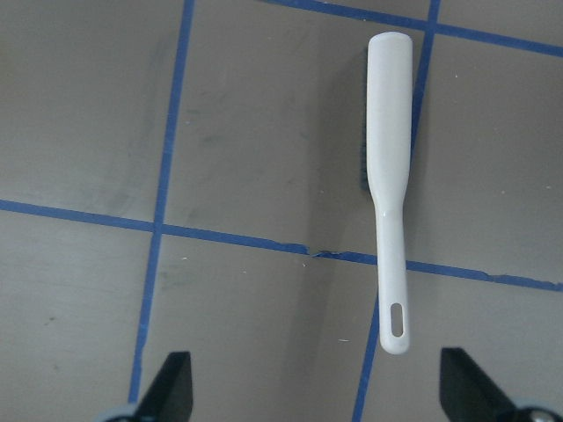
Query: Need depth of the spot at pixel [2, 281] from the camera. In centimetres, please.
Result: 41 centimetres
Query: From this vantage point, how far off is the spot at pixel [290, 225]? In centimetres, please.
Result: 42 centimetres
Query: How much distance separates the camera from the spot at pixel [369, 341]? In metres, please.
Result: 0.43 metres
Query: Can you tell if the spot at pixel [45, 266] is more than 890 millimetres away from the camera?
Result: no
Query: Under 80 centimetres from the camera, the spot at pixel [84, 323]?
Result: yes
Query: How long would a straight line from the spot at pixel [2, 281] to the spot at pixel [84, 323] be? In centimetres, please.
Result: 9 centimetres
